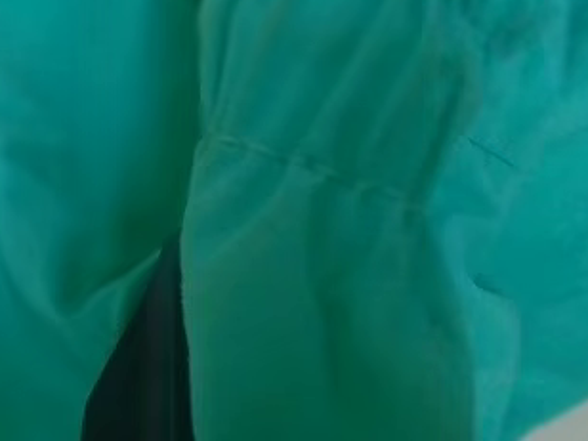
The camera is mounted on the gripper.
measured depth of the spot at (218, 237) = 6.7 cm.
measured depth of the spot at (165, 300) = 6.7 cm.
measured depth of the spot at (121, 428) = 6.3 cm.
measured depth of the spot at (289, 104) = 7.1 cm.
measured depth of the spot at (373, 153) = 6.9 cm.
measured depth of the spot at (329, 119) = 7.0 cm.
